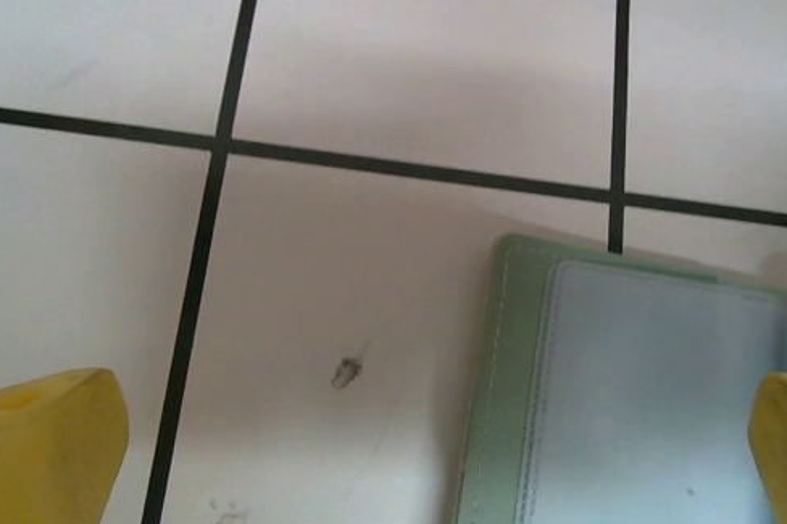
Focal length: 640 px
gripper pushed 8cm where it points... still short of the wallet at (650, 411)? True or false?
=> false
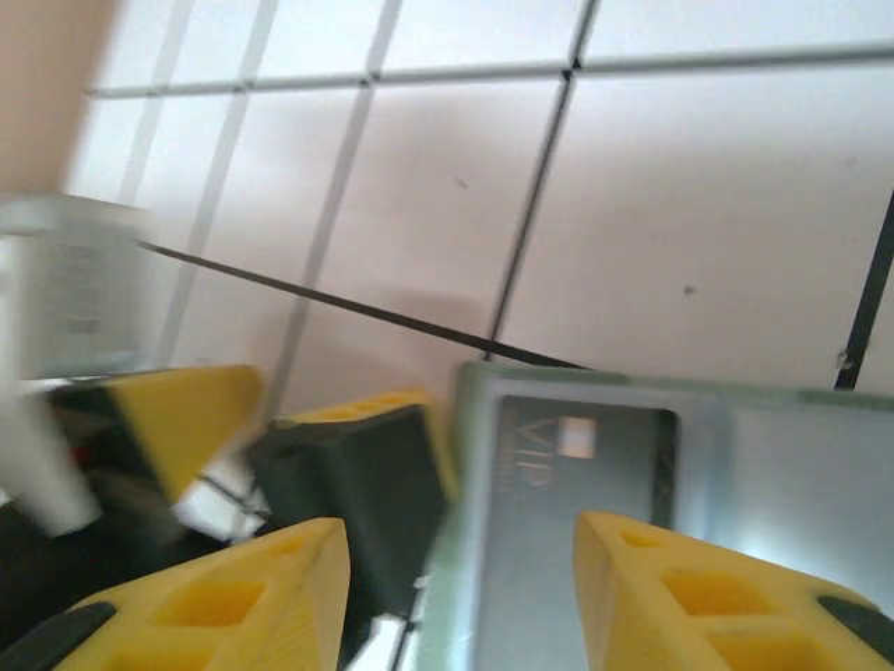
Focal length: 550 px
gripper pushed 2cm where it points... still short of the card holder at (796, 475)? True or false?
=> true
